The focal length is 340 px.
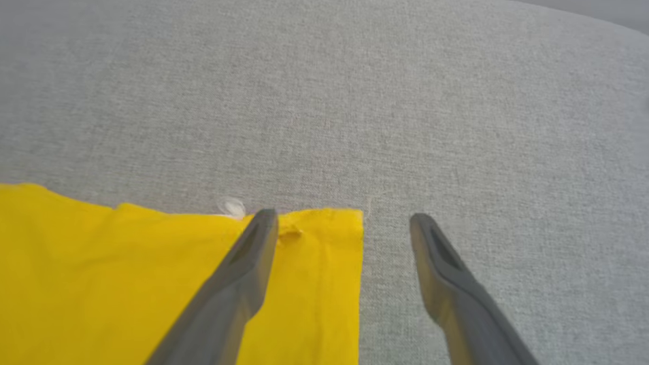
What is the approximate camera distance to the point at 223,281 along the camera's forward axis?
7.6 cm

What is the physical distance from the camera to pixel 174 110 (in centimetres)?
17.7

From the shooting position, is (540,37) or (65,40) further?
(540,37)

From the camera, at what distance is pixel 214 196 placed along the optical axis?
157 mm

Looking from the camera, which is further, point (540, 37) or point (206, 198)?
point (540, 37)

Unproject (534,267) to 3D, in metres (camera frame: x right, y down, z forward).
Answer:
(0.099, 0.040, 0.156)

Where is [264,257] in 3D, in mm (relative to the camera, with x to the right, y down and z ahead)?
(-16, 20, 88)

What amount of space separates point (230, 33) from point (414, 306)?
0.183 metres

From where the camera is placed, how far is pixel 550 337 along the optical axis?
0.470 feet

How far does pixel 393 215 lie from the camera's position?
0.160 meters

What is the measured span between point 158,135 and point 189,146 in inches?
0.66

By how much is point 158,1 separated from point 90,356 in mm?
204

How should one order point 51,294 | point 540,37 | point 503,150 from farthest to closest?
point 540,37
point 503,150
point 51,294

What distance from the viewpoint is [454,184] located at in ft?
0.560

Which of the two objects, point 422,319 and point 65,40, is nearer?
point 422,319

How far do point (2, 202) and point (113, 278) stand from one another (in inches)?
2.27

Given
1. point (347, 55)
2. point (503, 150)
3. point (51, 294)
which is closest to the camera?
point (51, 294)

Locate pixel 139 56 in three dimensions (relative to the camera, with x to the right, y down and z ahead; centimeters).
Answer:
(-10.5, -7.2, 19.3)

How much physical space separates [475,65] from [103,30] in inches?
8.95

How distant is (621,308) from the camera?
152mm

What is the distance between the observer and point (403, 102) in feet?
0.628

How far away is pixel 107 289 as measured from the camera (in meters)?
0.133

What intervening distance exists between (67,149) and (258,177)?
0.307ft
